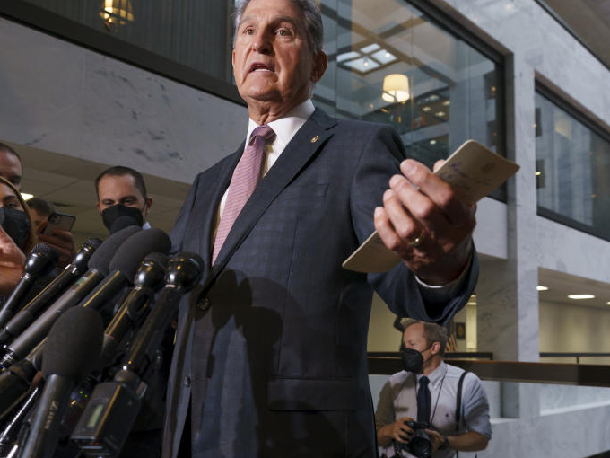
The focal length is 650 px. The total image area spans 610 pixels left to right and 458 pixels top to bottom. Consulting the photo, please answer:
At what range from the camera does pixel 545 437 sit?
2.18 m

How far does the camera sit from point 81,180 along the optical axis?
4633mm

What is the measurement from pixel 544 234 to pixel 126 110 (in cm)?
622

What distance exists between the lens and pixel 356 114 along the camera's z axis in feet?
19.7

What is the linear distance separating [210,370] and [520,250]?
758cm

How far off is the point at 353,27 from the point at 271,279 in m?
5.66

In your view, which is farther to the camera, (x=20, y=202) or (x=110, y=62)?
(x=110, y=62)

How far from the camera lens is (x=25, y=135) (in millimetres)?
3433

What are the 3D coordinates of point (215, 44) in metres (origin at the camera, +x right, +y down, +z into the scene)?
(-0.65, -1.35, 4.65)

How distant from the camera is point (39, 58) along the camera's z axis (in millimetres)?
3556

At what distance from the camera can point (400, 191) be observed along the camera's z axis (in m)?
0.62

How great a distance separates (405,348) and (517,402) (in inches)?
29.2

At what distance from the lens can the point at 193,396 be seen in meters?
0.87

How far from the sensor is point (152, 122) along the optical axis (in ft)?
13.5

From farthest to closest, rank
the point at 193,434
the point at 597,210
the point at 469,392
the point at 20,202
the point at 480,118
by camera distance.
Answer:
the point at 597,210 → the point at 480,118 → the point at 469,392 → the point at 20,202 → the point at 193,434

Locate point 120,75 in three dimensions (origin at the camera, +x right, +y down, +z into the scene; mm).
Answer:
(-1156, -960, 3959)

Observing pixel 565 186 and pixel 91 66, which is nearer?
pixel 91 66

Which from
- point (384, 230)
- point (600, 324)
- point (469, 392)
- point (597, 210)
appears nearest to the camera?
point (384, 230)

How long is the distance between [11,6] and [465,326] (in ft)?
34.4

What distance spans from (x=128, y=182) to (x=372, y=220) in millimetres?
2075

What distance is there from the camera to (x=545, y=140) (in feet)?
30.1

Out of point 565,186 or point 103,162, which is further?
point 565,186

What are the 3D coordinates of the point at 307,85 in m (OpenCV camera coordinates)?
(0.00, -0.24, 1.08)
